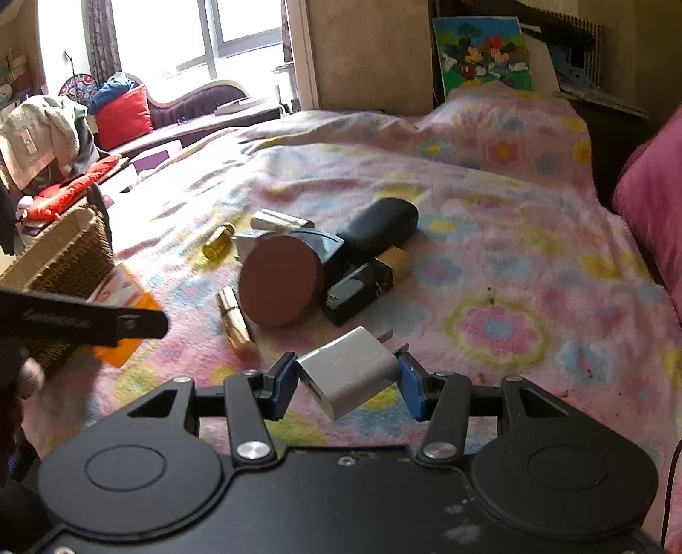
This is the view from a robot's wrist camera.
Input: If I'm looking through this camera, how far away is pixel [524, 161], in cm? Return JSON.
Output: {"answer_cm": 45.7}
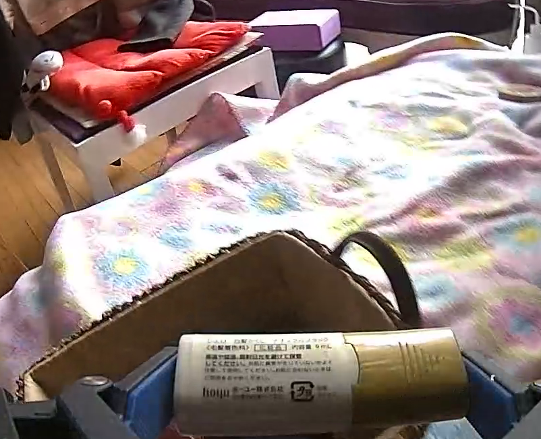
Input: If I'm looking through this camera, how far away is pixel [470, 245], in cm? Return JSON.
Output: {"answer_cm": 43.9}
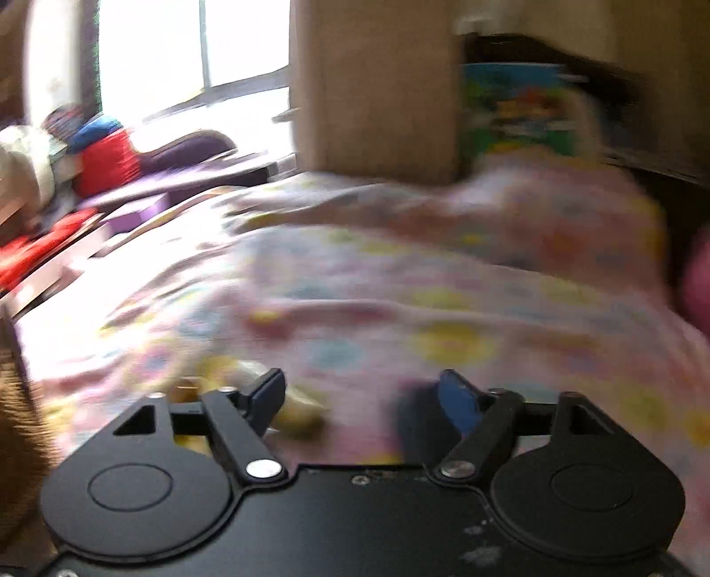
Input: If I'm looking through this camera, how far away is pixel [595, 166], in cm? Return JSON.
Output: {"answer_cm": 44.4}
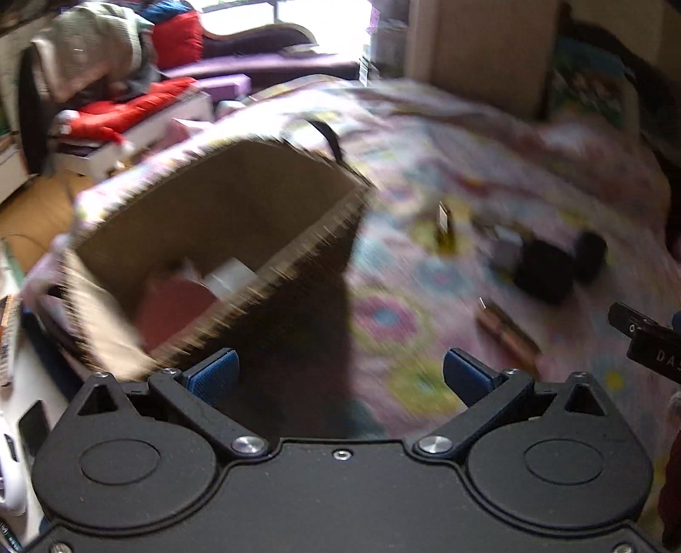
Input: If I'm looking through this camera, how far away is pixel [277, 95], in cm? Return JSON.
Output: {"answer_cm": 74.8}
